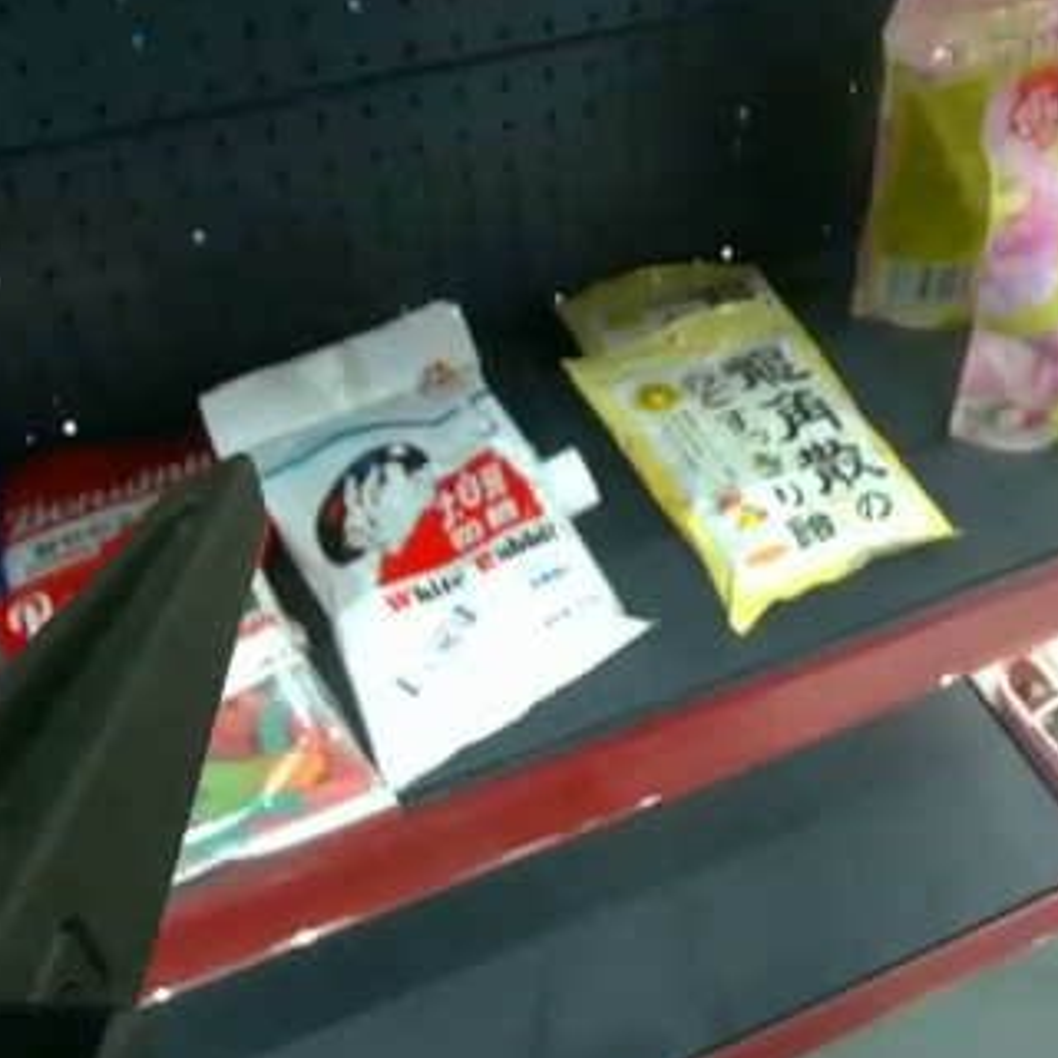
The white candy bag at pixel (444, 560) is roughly 12.3 centimetres across.
